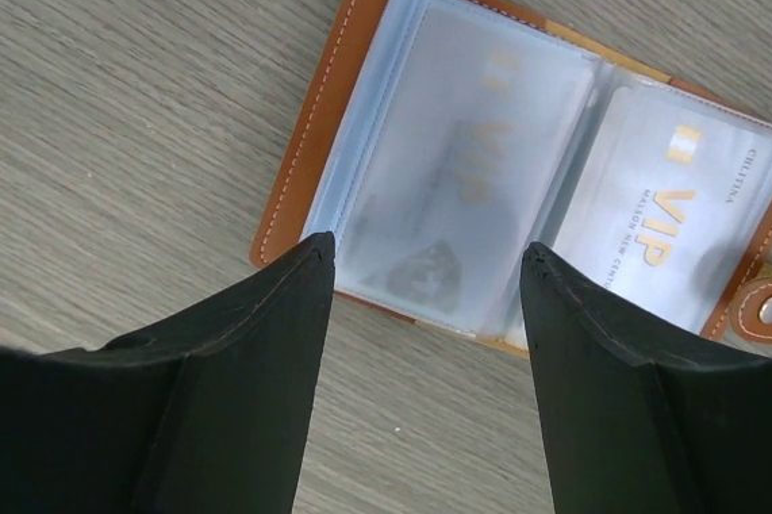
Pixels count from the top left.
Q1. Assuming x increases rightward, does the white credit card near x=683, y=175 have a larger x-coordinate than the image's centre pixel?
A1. yes

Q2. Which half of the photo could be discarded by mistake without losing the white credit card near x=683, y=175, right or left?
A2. left

